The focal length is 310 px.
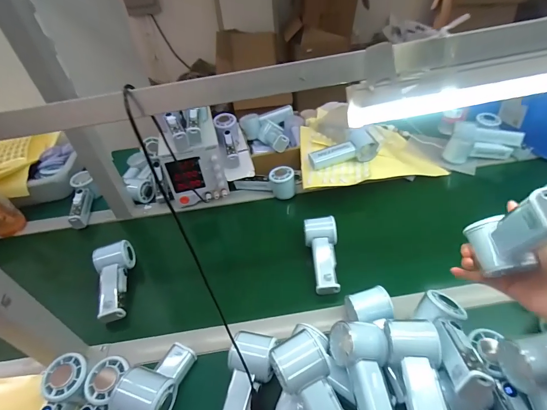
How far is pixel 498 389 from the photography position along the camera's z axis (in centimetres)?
37.2

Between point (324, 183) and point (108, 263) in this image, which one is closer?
point (108, 263)

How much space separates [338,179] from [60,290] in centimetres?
86.6

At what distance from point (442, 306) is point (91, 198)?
2.589 feet

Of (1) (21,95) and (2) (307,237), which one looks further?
(1) (21,95)

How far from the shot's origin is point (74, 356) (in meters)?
0.422

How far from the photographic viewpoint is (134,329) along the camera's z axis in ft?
2.944

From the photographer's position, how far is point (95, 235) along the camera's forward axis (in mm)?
772

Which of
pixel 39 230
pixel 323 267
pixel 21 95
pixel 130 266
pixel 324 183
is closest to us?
pixel 323 267

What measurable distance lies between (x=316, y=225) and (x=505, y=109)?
72.2 cm

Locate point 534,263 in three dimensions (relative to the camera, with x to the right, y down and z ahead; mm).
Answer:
(280, 63, 328)

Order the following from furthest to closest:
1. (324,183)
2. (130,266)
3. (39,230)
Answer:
(39,230) → (324,183) → (130,266)

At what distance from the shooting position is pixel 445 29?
24.8 cm

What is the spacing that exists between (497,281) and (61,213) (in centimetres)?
97.8

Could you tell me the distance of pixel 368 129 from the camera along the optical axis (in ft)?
2.416

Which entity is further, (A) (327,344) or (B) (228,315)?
(B) (228,315)

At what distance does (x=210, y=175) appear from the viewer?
69.2 centimetres

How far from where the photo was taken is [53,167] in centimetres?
80.3

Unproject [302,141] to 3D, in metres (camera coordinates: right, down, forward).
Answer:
(0.075, -0.162, 0.779)

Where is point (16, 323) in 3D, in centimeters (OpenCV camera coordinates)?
(-31.9, 14.7, 38.0)

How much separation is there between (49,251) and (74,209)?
22.3 cm

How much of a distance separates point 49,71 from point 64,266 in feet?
1.931

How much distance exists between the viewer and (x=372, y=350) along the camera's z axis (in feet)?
1.294
